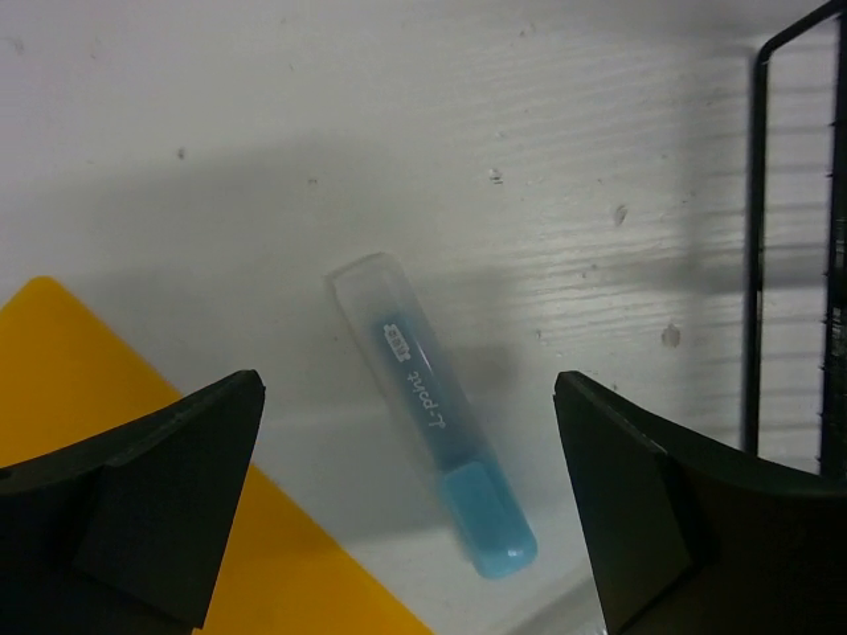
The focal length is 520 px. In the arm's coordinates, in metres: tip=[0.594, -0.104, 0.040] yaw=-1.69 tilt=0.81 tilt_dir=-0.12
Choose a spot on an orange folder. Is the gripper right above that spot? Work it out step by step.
Orange folder: at (74, 382)
Where the gripper would land: (409, 369)
Offset right in the image: about -0.117 m
Offset up in the image: about -0.006 m
Image right, in the arm's axes = (cos(yaw), sin(yaw)) = (cos(-1.69), sin(-1.69)) = (-0.119, -0.993)
Image up, in the arm's axes = (-sin(yaw), cos(yaw)) = (0.993, -0.119)
Move = offset right * image right + offset up * image up = -0.117 * (-0.119, -0.993) + (-0.006) * (0.993, -0.119) = (0.008, 0.117) m
Goal = tip + move = (0.594, -0.104) + (0.008, 0.117) = (0.602, 0.013) m
Distance to move = sqrt(0.008^2 + 0.117^2) = 0.117 m
Lined up (within 0.02 m)? 0.117 >= 0.02, so no
